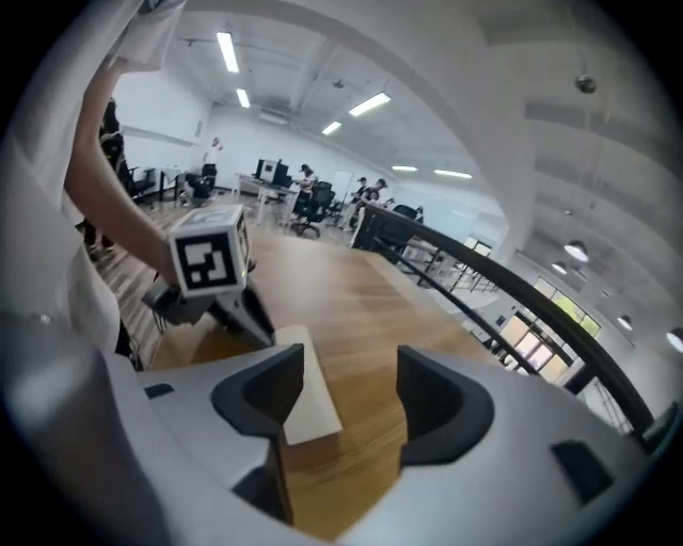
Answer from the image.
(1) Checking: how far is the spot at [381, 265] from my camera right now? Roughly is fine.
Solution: 31 inches
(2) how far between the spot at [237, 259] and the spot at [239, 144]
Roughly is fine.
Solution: 242 inches
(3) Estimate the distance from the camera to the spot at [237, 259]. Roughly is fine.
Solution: 5 inches
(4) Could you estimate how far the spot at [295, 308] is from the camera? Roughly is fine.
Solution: 13 inches
